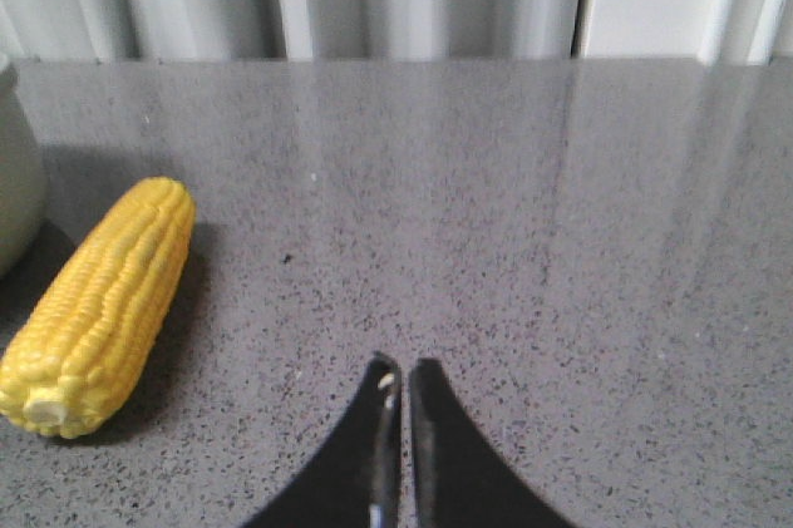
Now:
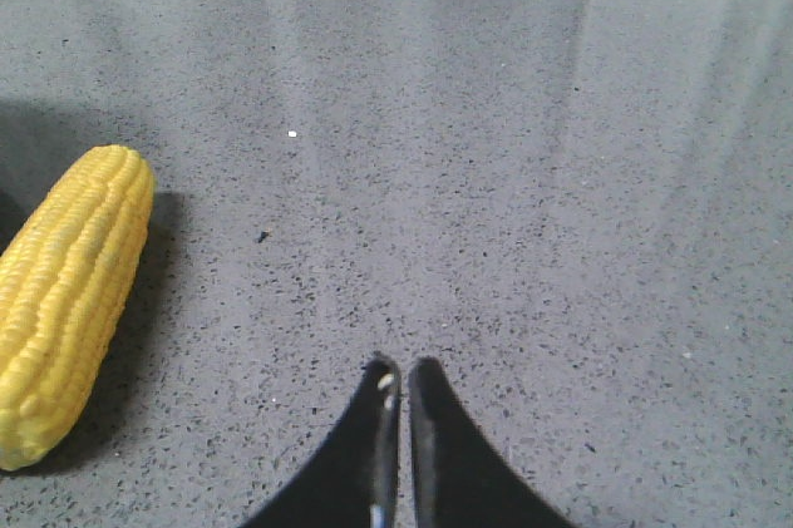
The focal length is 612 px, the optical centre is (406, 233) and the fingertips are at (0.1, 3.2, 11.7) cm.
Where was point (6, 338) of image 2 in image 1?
[78, 319]
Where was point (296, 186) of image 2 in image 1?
[317, 218]
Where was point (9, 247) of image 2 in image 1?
[75, 254]
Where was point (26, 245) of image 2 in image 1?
[91, 250]
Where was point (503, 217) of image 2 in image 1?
[500, 245]
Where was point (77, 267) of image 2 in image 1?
[134, 269]
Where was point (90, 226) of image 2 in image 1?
[145, 238]
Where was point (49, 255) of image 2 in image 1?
[111, 258]
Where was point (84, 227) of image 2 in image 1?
[139, 239]
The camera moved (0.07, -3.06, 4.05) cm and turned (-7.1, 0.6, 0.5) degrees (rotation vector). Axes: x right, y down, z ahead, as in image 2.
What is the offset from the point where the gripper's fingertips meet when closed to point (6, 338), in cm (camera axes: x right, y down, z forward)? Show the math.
In image 1: (78, 319)
Lens distortion: small
Corrected for the turn = (78, 319) rotated by (7.1, -0.6, -0.5) degrees = (73, 246)
Disparity in y = 246 - 338 = -92 px
Pixels from centre = 246 - 233 = 13 px
Depth = (focal length * move down - pixels from centre * move ahead) / disparity = (612 * (-3.06) - 13 * 4.05) / (-92) = (-1872.72 - 52.65) / (-92) = -1925.37 / (-92) = 20.9 cm
Right of the camera: about -13.5 cm
Down from the camera: about 3.5 cm
From the fingertips = (right, down, depth) - fingertips = (-13.5, 3.5, 20.9) - (0.1, 3.2, 11.7) = (-13.6, 0.3, 9.2) cm
Would closing now pinch that exact spot? no
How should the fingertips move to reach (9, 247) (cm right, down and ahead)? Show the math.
In image 1: (75, 254)
Lens distortion: small
Corrected for the turn = (75, 254) rotated by (7.1, -0.6, -0.5) degrees = (65, 181)
Disparity in y = 181 - 247 = -66 px
Pixels from centre = 181 - 233 = -52 px
Depth = (focal length * move down - pixels from centre * move ahead) / disparity = (612 * (-3.06) - (-52) * 4.05) / (-66) = (-1872.72 - (-210.6)) / (-66) = -1662.12 / (-66) = 25.2 cm
Right of the camera: about -16.1 cm
Down from the camera: about 0.6 cm
From the fingertips = (right, down, depth) - fingertips = (-16.1, 0.6, 25.2) - (0.1, 3.2, 11.7) = (-16.2, -2.6, 13.5) cm
Would closing now pinch that exact spot? no
